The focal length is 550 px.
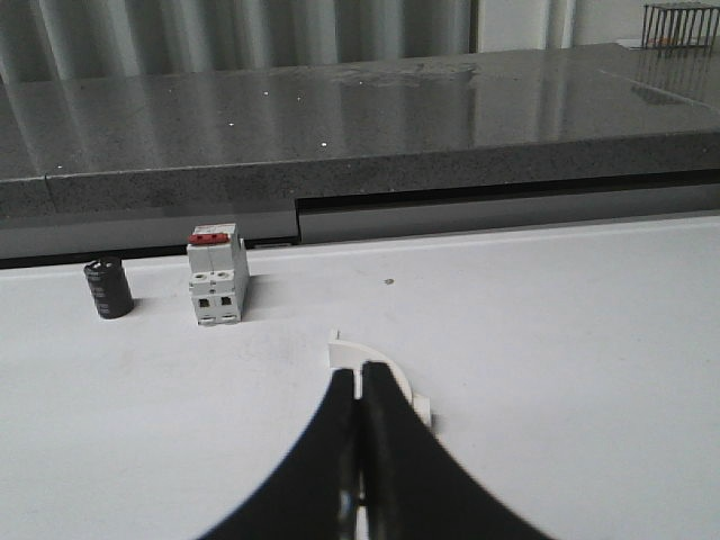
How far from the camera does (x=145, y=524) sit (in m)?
0.30

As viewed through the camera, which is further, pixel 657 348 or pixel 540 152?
pixel 540 152

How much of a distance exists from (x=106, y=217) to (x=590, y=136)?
486 millimetres

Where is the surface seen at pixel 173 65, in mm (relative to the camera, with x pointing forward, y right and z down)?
(1026, -335, -351)

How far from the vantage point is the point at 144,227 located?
56.8 cm

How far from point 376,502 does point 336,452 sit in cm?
1.3

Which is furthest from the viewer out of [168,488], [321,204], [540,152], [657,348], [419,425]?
[321,204]

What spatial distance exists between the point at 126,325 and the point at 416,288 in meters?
0.25

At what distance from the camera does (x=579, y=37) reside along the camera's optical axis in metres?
1.06

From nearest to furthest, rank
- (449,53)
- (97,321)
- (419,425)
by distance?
(419,425) < (97,321) < (449,53)

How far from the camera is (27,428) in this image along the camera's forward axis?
37.0cm

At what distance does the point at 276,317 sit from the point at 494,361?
182mm

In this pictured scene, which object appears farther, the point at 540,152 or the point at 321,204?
the point at 321,204

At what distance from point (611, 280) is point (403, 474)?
1.544 ft

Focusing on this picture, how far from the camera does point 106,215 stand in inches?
22.03

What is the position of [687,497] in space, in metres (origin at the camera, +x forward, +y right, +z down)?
(0.294, 0.175, 0.127)

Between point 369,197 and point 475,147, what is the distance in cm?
11.8

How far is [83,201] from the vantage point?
0.55 m

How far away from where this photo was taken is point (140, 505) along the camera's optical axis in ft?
1.02

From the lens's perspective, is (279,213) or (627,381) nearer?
(627,381)

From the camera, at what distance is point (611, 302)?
0.46 metres

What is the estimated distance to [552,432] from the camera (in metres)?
0.34

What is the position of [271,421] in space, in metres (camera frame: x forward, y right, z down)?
(0.362, -0.055, 0.107)
